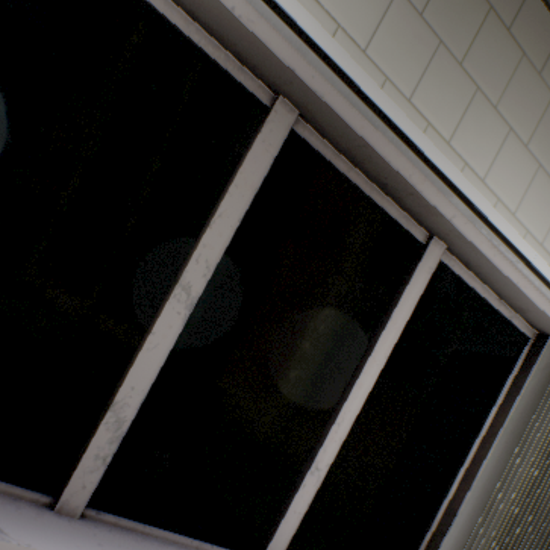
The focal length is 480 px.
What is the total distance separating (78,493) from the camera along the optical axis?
152 centimetres

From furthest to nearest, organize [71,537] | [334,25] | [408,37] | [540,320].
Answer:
[540,320]
[408,37]
[334,25]
[71,537]

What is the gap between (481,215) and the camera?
2.01 metres

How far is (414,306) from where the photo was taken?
2.22m

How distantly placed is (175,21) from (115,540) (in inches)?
67.5

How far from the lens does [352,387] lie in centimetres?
210

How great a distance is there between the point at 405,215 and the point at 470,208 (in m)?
0.26

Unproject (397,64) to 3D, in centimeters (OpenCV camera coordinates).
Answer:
(41, -72, 186)

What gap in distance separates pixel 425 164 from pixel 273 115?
57 centimetres

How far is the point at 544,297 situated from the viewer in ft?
7.92

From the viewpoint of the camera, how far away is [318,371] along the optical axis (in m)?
2.04

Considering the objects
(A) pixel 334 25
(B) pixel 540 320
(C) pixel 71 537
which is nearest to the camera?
(C) pixel 71 537

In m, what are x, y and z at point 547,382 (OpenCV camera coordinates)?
(1.22, 0.51, 2.32)

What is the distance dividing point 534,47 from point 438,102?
0.55 m

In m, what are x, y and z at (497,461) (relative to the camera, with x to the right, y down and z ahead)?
(1.02, 0.88, 2.28)

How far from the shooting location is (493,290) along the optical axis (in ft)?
8.17

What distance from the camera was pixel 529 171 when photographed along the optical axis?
228cm

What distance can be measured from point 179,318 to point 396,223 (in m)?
1.05

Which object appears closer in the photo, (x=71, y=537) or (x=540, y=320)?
(x=71, y=537)

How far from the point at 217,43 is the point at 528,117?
1353 mm

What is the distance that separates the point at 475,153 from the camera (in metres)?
2.11

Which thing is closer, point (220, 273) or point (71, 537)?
point (71, 537)
